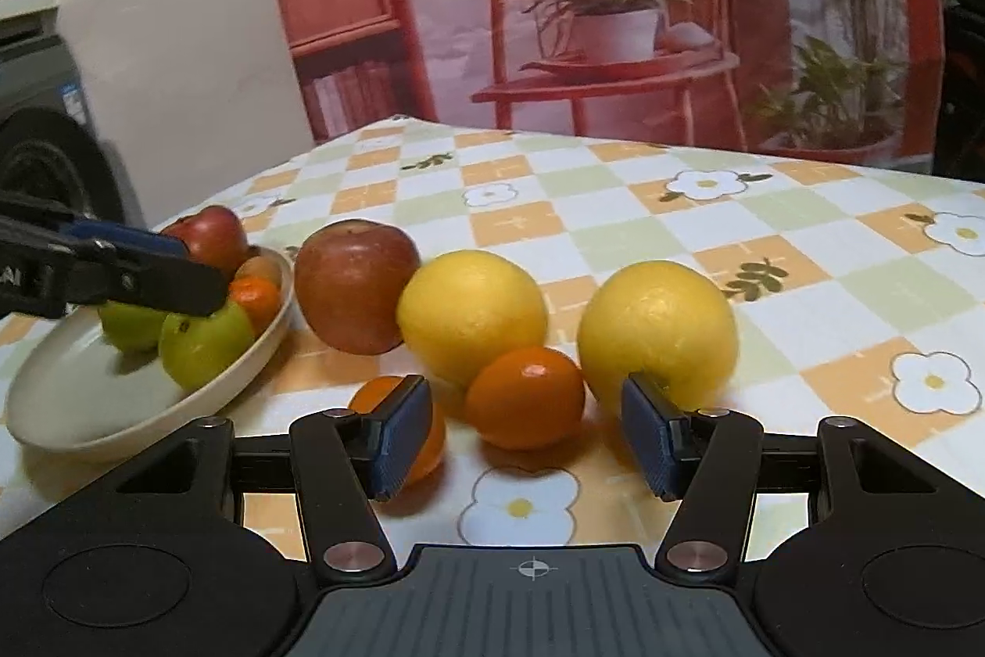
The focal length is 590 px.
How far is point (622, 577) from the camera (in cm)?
5.3
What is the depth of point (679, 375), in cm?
16.7
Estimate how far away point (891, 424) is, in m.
0.17
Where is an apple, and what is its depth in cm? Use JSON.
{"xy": [195, 346], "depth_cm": 22.2}
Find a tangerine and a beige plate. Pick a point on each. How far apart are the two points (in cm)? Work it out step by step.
Tangerine: pixel (524, 403), depth ≈ 18.5 cm
Beige plate: pixel (82, 399), depth ≈ 25.0 cm
Gap across the image ≈ 25.2 cm
Depth gap = 25.0 − 18.5 = 6.5 cm
Total distance = √(gap across the image² + depth gap²) = √(25.2² + 6.5²) = 26.0 cm
